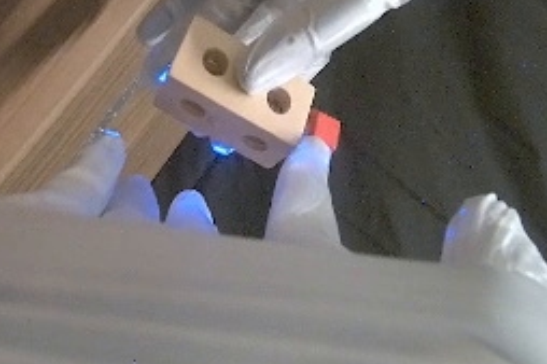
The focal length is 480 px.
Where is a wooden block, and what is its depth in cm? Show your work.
Position in the image: (253, 123)
Endpoints: (174, 60), (302, 137)
Size in the image = sqrt((302 - 174)^2 + (137 - 60)^2) = 149 px
Actual size: about 6.0 cm
Distance from the camera = focal length * actual size / size in the image = 480 * 6.0 / 149 = 19.3 cm
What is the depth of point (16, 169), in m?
0.329
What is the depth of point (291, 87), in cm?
20.8
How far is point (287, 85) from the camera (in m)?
0.207
